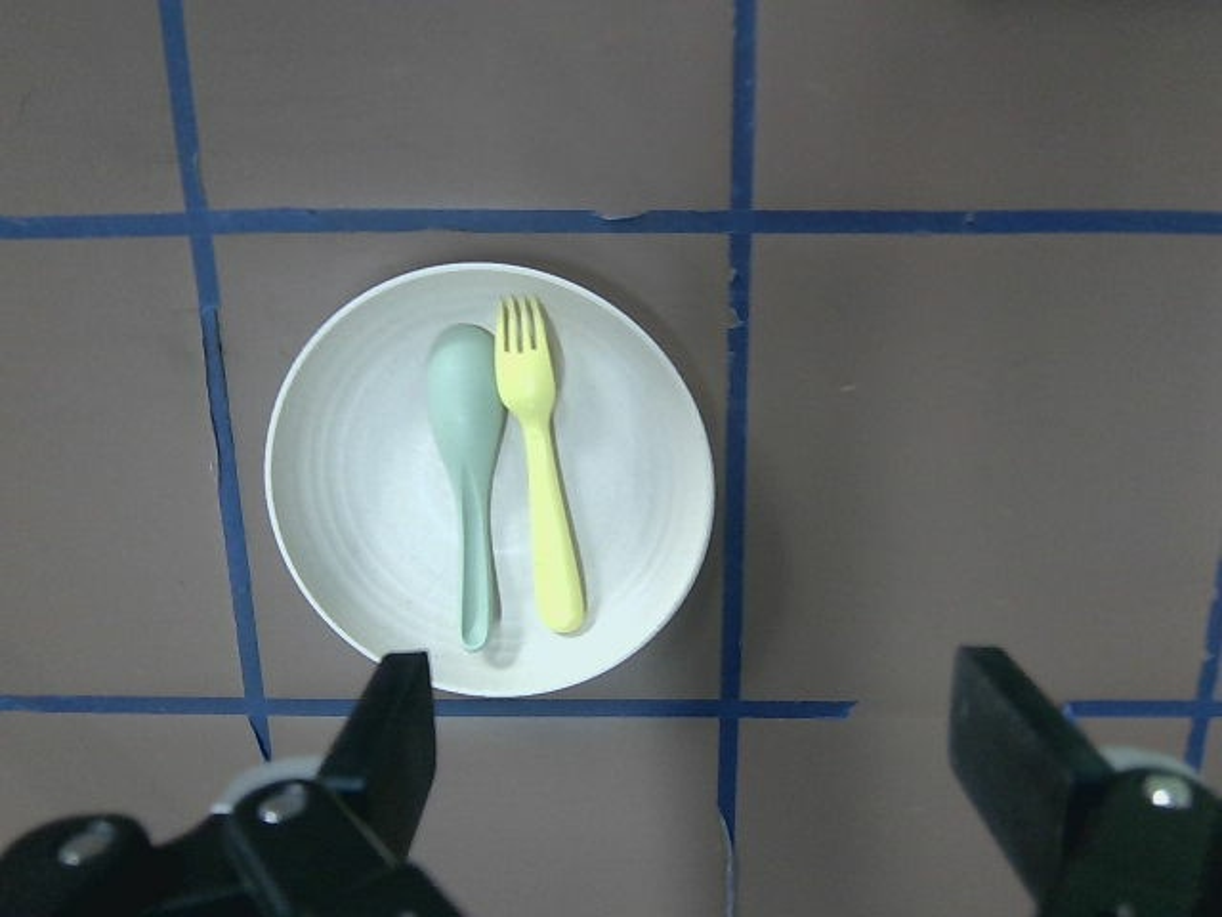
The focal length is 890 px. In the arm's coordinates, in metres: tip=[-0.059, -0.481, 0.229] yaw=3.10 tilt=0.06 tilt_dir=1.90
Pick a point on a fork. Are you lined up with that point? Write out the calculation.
Fork: at (524, 354)
Going straight down, the gripper lands at: (652, 398)
Offset right in the image ≈ -0.055 m
Offset up in the image ≈ 0.023 m
Image right, in the arm's axes = (cos(yaw), sin(yaw)) = (cos(3.10), sin(3.10)) = (-0.999, 0.042)
Image up, in the arm's axes = (-sin(yaw), cos(yaw)) = (-0.042, -0.999)
Move = offset right · image right + offset up · image up = -0.055 · (-0.999, 0.042) + 0.023 · (-0.042, -0.999) = (0.054, -0.025) m
Target = tip + move = (-0.059, -0.481) + (0.054, -0.025) = (-0.005, -0.506) m
Distance to move = √(0.054² + (-0.025)²) = 0.060 m
Lined up (within 0.02 m)? 0.060 ≥ 0.02, so no
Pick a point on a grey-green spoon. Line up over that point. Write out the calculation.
Grey-green spoon: at (464, 402)
Going straight down, the gripper lands at: (652, 398)
Offset right in the image ≈ -0.082 m
Offset up in the image ≈ 0.003 m
Image right, in the arm's axes = (cos(yaw), sin(yaw)) = (cos(3.10), sin(3.10)) = (-0.999, 0.042)
Image up, in the arm's axes = (-sin(yaw), cos(yaw)) = (-0.042, -0.999)
Move = offset right · image right + offset up · image up = -0.082 · (-0.999, 0.042) + 0.003 · (-0.042, -0.999) = (0.082, -0.006) m
Target = tip + move = (-0.059, -0.481) + (0.082, -0.006) = (0.023, -0.487) m
Distance to move = √(0.082² + (-0.006)²) = 0.082 m
Lined up before moving (within 0.02 m)? 0.082 ≥ 0.02, so no
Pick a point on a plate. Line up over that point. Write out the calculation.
Plate: at (363, 511)
Going straight down, the gripper lands at: (652, 398)
Offset right in the image ≈ -0.134 m
Offset up in the image ≈ -0.051 m
Image right, in the arm's axes = (cos(yaw), sin(yaw)) = (cos(3.10), sin(3.10)) = (-0.999, 0.042)
Image up, in the arm's axes = (-sin(yaw), cos(yaw)) = (-0.042, -0.999)
Move = offset right · image right + offset up · image up = -0.134 · (-0.999, 0.042) + (-0.051) · (-0.042, -0.999) = (0.136, 0.045) m
Target = tip + move = (-0.059, -0.481) + (0.136, 0.045) = (0.077, -0.436) m
Distance to move = √(0.136² + 0.045²) = 0.143 m
Lined up before moving (within 0.02 m)? 0.143 ≥ 0.02, so no
